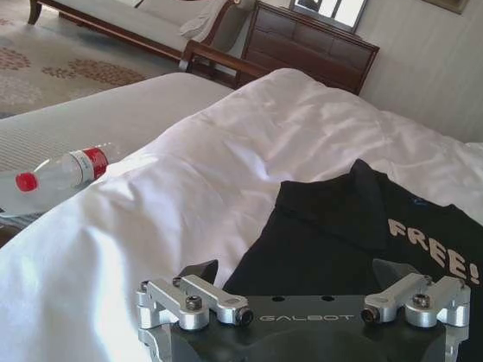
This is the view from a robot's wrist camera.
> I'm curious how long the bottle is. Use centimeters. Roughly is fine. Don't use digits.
twenty centimetres
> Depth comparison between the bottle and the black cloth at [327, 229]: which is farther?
the bottle
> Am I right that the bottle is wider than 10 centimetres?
no
